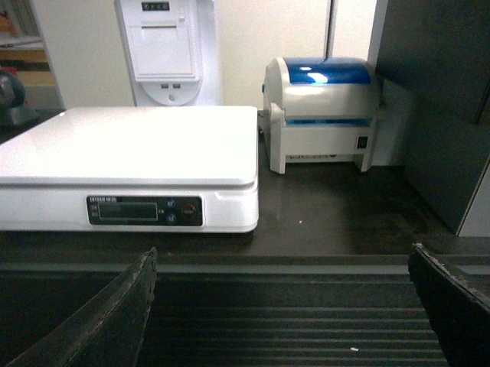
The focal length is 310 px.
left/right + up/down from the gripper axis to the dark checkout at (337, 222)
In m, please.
Go 0.104 metres to the right and 0.176 metres down.
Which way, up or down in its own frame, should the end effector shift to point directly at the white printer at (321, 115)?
For pointing at the white printer at (321, 115), the required vertical shift in the tool frame is down.
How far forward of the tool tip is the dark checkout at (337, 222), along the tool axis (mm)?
About 265 millimetres, forward only.
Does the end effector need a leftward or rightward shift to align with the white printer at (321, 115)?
Should be right.
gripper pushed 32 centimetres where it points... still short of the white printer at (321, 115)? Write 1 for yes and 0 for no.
1
